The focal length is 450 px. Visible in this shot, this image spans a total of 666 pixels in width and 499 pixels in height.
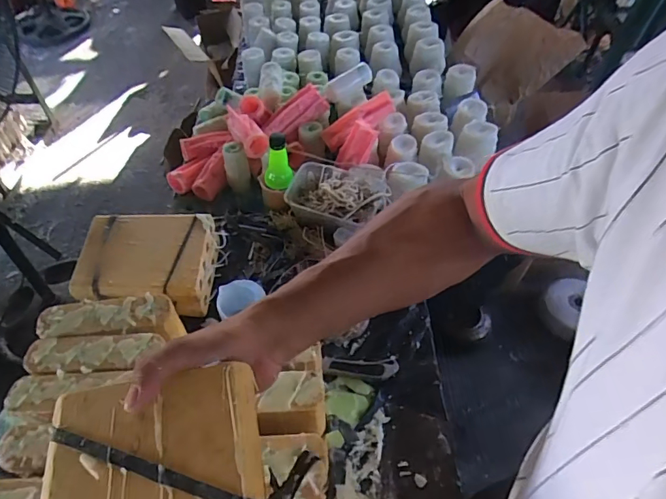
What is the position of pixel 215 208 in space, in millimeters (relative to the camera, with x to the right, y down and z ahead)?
(-273, -95, 1031)

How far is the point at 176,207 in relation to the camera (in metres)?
0.997

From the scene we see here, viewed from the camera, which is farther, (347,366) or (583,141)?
(347,366)

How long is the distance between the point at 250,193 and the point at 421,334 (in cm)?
49.0

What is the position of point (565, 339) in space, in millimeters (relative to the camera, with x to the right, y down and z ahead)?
(813, 317, 1684)

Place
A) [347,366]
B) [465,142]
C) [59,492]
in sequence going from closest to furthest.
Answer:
[59,492] → [347,366] → [465,142]

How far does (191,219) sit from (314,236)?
22.5 cm

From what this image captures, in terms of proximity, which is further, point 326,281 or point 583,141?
point 326,281

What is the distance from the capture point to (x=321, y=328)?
16.45 inches

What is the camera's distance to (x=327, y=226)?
2.753 ft

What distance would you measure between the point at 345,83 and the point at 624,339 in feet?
2.985

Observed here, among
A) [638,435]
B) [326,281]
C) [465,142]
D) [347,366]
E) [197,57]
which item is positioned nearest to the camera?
[638,435]

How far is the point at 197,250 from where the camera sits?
0.758 metres

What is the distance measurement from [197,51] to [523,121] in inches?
61.54

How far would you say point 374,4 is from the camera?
135.4 cm

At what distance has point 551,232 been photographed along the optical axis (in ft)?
1.090

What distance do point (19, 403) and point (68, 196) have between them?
210.7 cm

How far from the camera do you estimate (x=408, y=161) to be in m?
0.912

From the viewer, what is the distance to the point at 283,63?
1171 millimetres

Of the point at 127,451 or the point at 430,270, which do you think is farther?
the point at 430,270

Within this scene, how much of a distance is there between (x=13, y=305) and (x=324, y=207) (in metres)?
1.594

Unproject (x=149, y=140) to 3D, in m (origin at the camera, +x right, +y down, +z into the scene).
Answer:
(-1.084, -0.648, 2.601)

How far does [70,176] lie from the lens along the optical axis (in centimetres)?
239.4
